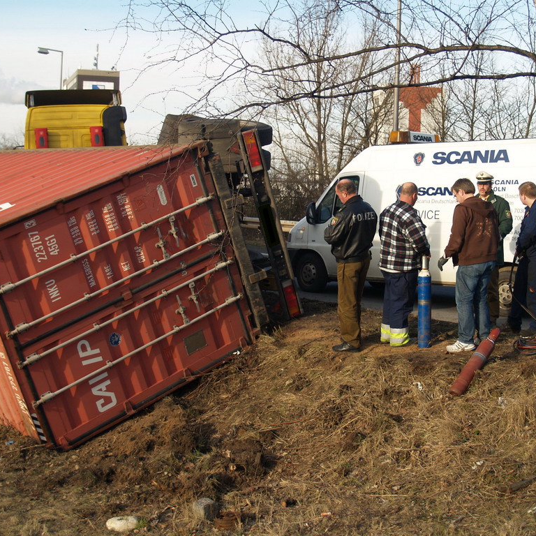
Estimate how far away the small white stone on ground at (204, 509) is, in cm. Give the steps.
Edge pixels: (191, 509), (217, 509)
Actual span: about 17.4 cm
Apparent span = 217 - 191 = 26 px
Focal length: about 660 px
Distance from the camera = focal length * actual span / apparent span = 660 * 17.4 / 26 = 441.7 cm
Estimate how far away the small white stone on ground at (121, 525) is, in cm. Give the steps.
Edge pixels: (105, 525), (138, 523)
Actual span: about 21.8 cm
Apparent span = sqrt((138 - 105)^2 + (525 - 523)^2) = 33 px
Distance from the camera = focal length * actual span / apparent span = 660 * 21.8 / 33 = 436.0 cm
